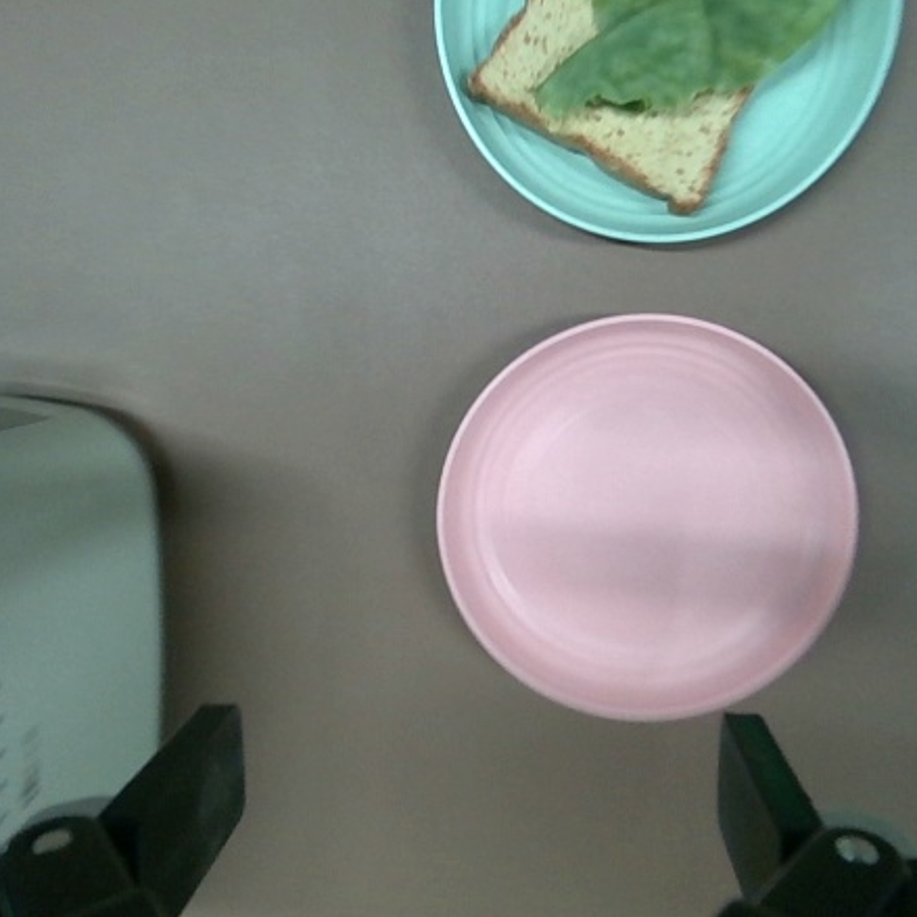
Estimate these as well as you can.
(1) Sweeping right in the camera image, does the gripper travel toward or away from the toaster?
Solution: Away from.
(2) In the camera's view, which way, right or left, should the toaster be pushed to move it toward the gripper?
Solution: Right.
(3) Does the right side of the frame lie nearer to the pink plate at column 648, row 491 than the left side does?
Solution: Yes.
